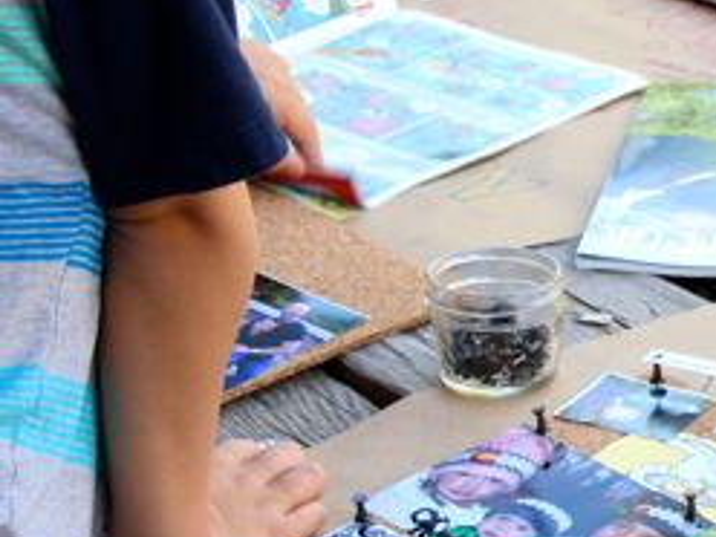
Distance between the surface at (575,440) and the surface at (440,365) please
[feet] -> 0.3 ft.
How far is the surface at (636,518) from where the picture was taken in feet? -> 6.2 ft.
How far from the surface at (518,301) is the surface at (636,518) in feet? -> 0.5 ft.
